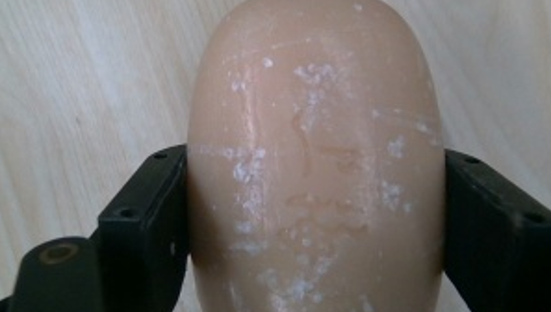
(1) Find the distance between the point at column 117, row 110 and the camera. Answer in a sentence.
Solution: The point at column 117, row 110 sits about 0.137 meters away.
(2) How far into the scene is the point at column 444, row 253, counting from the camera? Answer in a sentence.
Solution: It's roughly 0.083 meters from the lens.
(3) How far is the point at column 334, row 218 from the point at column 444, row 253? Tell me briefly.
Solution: 0.029 meters
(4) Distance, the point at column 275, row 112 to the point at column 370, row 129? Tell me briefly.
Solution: Around 0.017 meters.
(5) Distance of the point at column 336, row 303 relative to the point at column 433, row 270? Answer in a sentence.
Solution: It comes to 0.022 meters.
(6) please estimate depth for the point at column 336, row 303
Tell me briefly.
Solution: About 0.069 meters from the camera.
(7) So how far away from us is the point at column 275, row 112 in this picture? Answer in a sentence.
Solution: It's 0.071 meters away.
